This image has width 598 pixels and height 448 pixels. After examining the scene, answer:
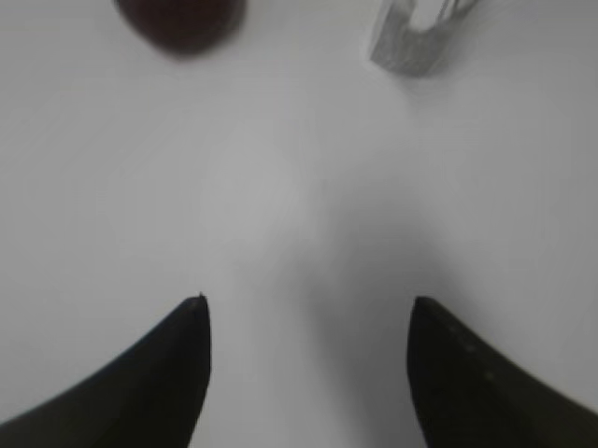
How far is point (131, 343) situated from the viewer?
29.1cm

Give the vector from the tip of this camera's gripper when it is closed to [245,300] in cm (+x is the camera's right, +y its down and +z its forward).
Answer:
(-3.7, 2.7, 17.2)

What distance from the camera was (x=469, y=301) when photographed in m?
0.296

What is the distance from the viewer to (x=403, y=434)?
11.49 inches

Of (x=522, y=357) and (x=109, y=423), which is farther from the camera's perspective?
(x=522, y=357)

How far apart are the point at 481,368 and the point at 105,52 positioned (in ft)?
0.968

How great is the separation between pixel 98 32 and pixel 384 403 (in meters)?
0.299

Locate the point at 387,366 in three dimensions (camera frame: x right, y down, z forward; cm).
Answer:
(5.6, 10.0, 29.3)

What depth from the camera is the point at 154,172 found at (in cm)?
29.5

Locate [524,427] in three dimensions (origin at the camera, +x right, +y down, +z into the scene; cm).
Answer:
(3.2, 3.1, 6.5)

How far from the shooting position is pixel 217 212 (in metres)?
0.295

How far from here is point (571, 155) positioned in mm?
301

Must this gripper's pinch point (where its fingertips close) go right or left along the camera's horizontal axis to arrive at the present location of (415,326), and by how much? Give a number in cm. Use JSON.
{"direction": "right", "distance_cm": 2.6}

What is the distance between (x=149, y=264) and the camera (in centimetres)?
29.3

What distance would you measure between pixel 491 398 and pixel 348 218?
224mm

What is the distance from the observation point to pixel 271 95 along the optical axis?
0.299m

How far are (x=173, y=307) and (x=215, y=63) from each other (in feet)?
0.523

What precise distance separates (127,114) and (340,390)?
222 millimetres

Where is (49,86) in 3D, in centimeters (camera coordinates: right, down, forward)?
(-15.9, -7.8, 29.6)

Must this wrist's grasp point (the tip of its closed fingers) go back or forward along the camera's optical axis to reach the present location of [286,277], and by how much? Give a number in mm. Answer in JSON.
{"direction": "forward", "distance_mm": 174}

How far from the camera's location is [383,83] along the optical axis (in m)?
0.301

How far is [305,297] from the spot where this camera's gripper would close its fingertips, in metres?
0.175

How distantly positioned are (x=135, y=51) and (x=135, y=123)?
4.6 centimetres

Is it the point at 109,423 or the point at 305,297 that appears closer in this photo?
the point at 109,423

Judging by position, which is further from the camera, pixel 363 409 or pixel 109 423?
pixel 363 409
